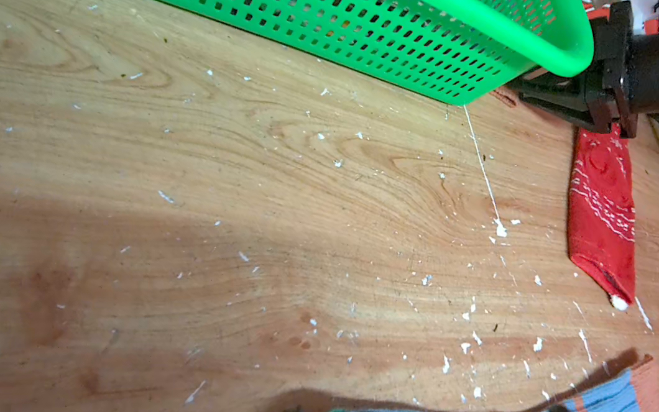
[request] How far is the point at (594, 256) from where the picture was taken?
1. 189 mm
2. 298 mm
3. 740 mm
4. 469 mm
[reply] 2
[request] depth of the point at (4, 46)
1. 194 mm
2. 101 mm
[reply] 1
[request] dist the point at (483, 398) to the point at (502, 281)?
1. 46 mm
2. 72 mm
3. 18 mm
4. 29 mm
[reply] 2
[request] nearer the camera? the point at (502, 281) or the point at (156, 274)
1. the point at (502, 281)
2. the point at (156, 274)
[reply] 2
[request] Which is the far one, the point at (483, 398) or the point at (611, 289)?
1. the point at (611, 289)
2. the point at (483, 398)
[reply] 1
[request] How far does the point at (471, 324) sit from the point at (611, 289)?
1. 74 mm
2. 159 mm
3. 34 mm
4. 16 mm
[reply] 2
